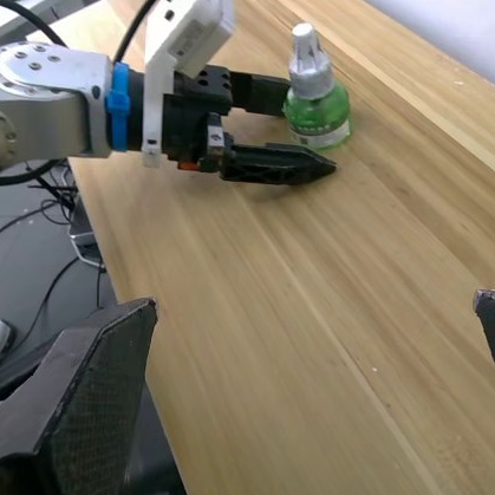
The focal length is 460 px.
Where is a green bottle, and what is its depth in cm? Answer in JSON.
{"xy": [317, 105], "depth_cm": 29.9}
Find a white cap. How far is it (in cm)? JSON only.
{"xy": [311, 76], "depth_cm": 28.5}
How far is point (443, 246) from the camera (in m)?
0.251
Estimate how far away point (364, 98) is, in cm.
33.0
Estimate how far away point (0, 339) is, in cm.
102.6
